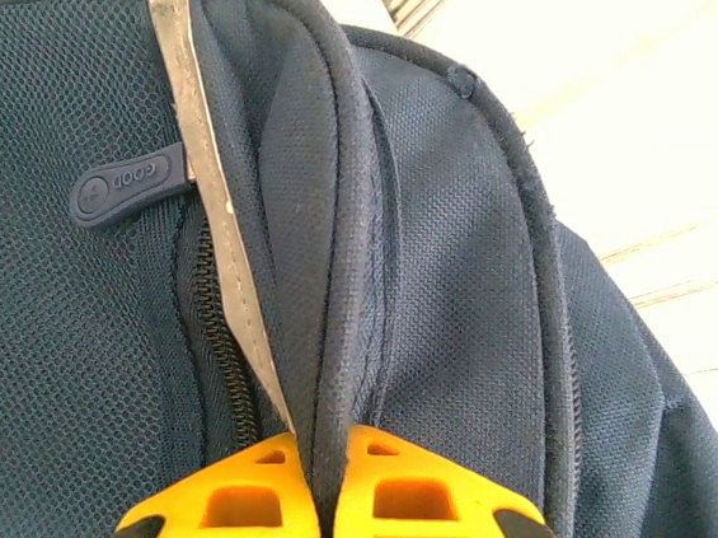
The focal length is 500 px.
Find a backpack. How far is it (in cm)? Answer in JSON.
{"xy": [238, 223], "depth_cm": 9.7}
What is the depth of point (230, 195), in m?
0.098
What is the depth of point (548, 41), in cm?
66.9
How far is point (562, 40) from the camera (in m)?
0.657
